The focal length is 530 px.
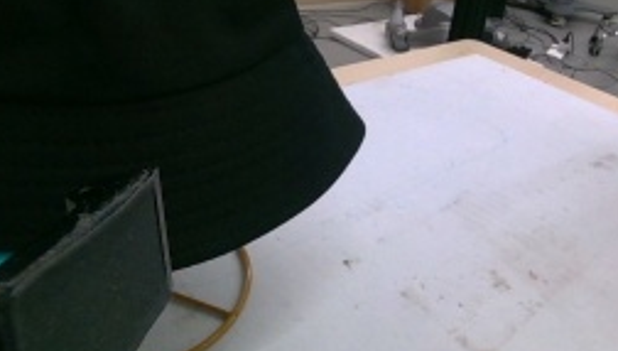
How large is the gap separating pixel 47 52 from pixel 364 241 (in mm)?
279

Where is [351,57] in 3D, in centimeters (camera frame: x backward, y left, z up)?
(-253.5, -21.0, 56.5)

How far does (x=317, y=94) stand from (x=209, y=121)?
5.8 centimetres

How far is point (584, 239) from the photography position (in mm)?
447

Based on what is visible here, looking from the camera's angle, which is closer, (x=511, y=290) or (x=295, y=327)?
(x=295, y=327)

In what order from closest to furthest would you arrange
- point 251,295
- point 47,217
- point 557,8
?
point 47,217
point 251,295
point 557,8

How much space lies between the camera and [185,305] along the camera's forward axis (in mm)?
363

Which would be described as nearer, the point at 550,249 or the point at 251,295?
the point at 251,295

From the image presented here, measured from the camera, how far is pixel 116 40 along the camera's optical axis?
0.705ft

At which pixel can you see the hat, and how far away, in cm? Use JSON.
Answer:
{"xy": [57, 25], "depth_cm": 21.1}

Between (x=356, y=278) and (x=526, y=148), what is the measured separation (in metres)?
0.301

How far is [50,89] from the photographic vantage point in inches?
8.40

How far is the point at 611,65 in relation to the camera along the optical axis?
2834 mm

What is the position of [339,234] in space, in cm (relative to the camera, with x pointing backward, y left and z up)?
(-43.5, -2.6, -4.8)

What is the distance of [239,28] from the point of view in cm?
24.1

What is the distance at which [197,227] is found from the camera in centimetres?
21.9

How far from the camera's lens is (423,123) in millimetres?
612

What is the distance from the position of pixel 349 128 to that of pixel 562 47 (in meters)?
3.118
